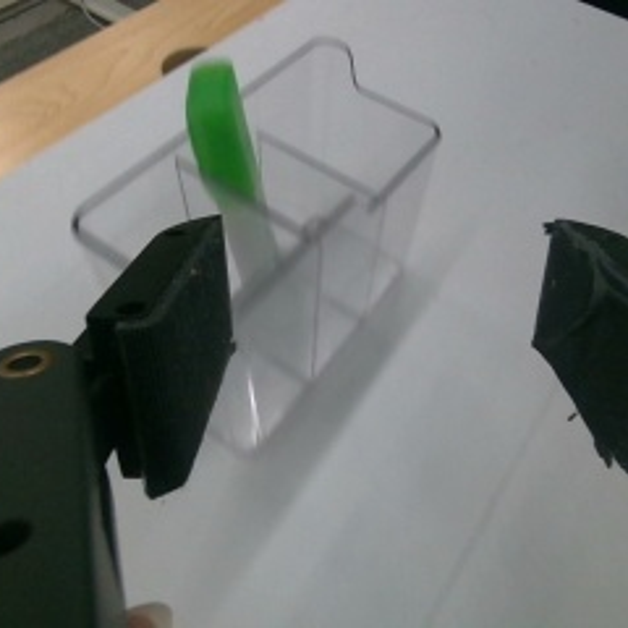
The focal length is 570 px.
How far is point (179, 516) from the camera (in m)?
0.22
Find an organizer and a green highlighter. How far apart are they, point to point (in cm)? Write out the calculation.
Organizer: pixel (346, 147), depth: about 25.2 cm
Green highlighter: pixel (239, 155), depth: about 19.0 cm
Difference across the image: about 4.1 cm
Depth difference = 25.2 - 19.0 = 6.2 cm
Straight-line distance = sqrt(difference across the image^2 + depth difference^2) = sqrt(4.1^2 + 6.2^2) = 7.4 cm
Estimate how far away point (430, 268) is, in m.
0.29
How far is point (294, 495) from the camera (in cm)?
22.3
